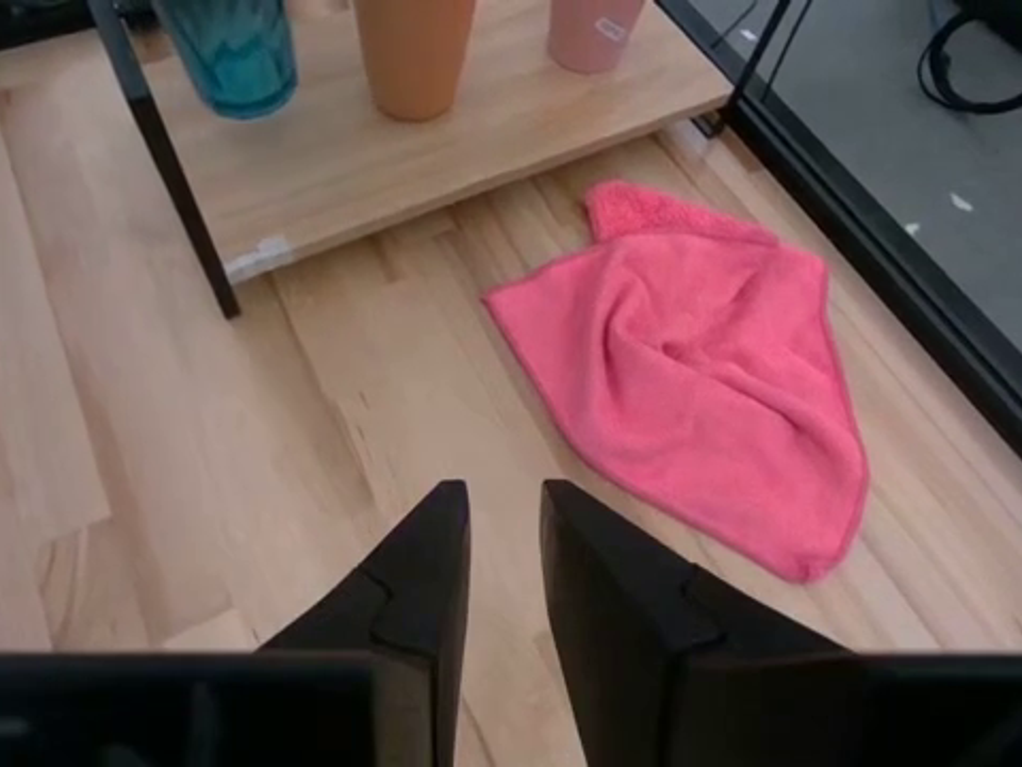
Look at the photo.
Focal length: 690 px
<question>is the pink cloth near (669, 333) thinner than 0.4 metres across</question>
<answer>Yes.</answer>
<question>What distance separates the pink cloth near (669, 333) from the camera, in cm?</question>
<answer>Its depth is about 45 centimetres.</answer>
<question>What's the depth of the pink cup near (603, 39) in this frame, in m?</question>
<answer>It's 0.49 metres away.</answer>
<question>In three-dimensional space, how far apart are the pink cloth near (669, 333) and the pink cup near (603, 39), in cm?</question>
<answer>Just about 22 centimetres.</answer>
